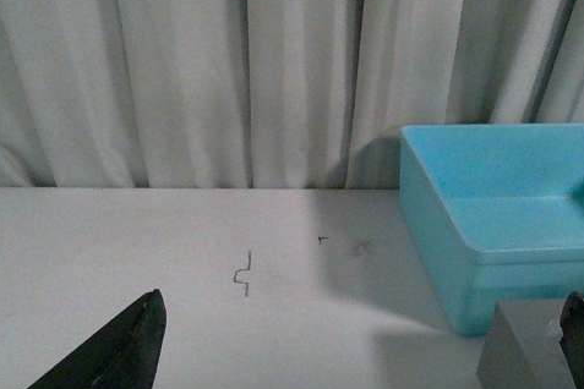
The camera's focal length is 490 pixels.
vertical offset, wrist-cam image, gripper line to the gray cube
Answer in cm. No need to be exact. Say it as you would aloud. eighteen centimetres down
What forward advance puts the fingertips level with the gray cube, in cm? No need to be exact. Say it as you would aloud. fourteen centimetres
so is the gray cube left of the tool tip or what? no
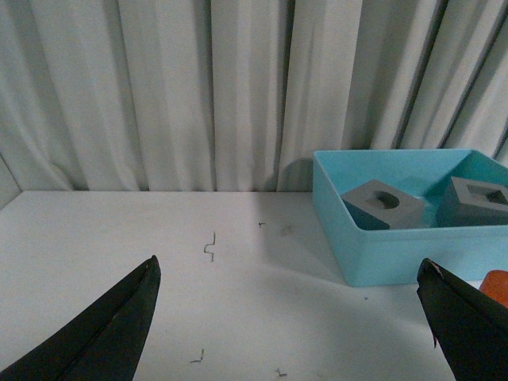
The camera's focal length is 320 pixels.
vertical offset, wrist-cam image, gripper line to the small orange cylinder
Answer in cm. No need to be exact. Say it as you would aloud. eighteen centimetres down
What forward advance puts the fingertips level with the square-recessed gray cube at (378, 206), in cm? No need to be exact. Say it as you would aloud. thirty-two centimetres
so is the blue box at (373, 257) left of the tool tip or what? no
